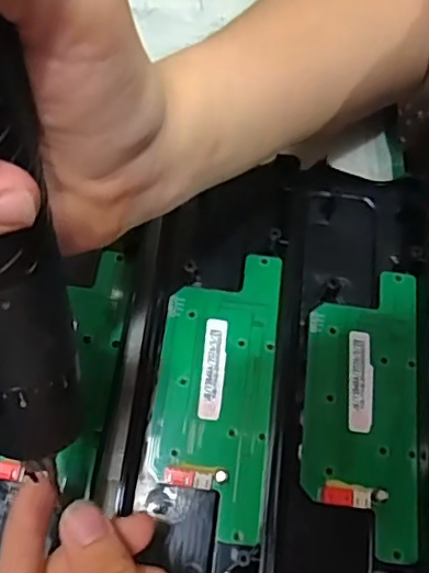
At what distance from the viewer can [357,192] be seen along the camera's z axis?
0.343 metres

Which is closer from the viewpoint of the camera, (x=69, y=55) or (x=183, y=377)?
(x=69, y=55)

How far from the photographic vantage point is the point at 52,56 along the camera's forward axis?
141mm

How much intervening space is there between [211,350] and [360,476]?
90 millimetres

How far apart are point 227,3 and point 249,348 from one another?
0.710 feet

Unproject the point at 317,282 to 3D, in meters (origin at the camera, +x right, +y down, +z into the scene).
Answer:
(0.053, -0.002, 0.326)

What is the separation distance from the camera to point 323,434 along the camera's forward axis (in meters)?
0.292

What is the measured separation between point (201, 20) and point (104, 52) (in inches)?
10.39

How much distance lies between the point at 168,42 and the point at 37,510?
0.277m

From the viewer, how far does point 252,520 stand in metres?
0.275

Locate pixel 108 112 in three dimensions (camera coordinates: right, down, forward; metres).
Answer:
(-0.026, -0.042, 0.154)

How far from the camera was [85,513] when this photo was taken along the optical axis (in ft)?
0.707

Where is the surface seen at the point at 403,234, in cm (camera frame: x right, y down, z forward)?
(10.3, -2.8, 34.4)

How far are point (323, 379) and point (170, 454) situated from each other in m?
0.081

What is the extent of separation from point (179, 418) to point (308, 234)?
0.124 m

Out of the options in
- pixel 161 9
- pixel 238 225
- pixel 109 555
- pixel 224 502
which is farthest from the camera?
pixel 161 9

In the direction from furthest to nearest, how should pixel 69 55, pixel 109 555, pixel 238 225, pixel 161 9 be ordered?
1. pixel 161 9
2. pixel 238 225
3. pixel 109 555
4. pixel 69 55

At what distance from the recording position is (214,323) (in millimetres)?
308

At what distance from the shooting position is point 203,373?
0.984 feet

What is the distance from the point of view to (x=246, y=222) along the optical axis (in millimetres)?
339

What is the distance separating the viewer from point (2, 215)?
0.138m

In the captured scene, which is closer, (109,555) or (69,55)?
(69,55)

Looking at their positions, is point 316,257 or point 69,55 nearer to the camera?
point 69,55
